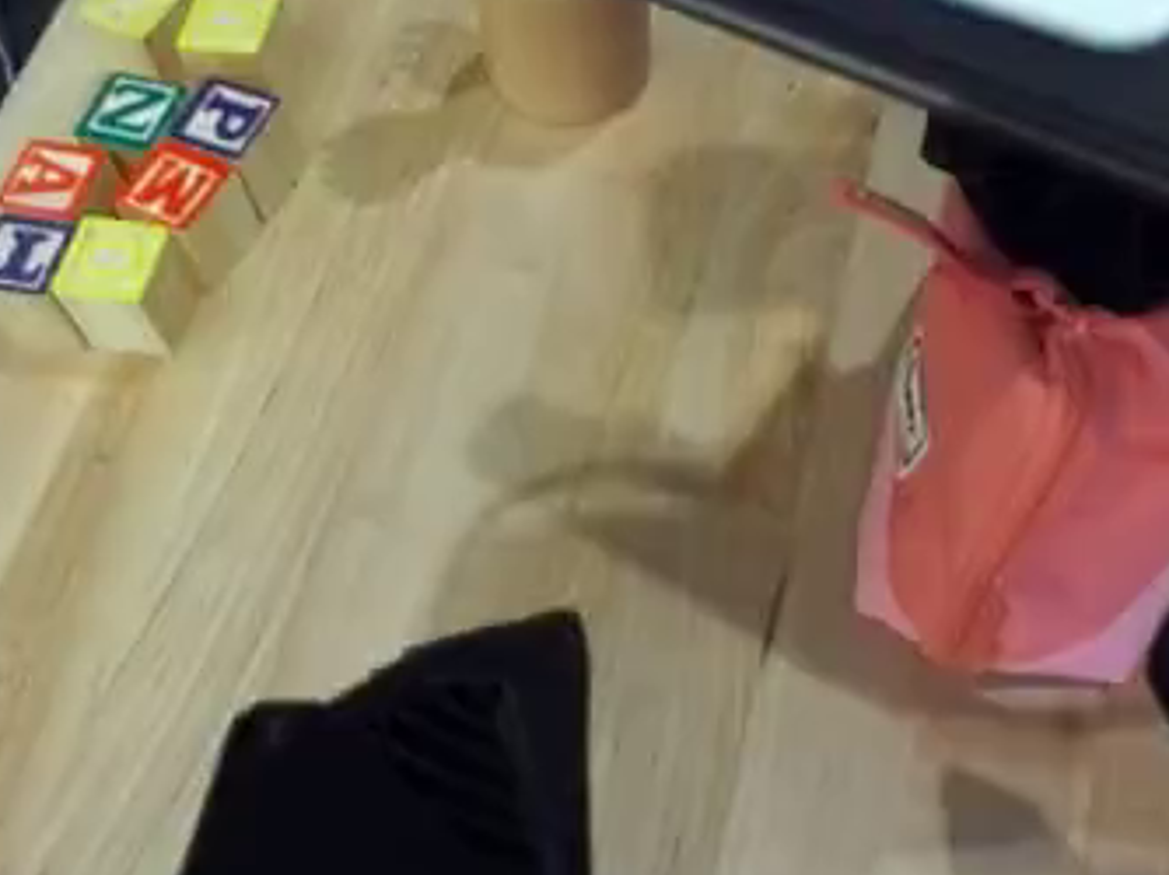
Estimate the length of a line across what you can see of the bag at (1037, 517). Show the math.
True span ~ 9.5 cm
Edges: (1008, 675), (1076, 306)
Span in pixels = sqrt((1076 - 1008)**2 + (675 - 306)**2) = 375 px
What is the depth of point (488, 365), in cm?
40.7
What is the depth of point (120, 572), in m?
0.385
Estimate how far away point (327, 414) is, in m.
0.403
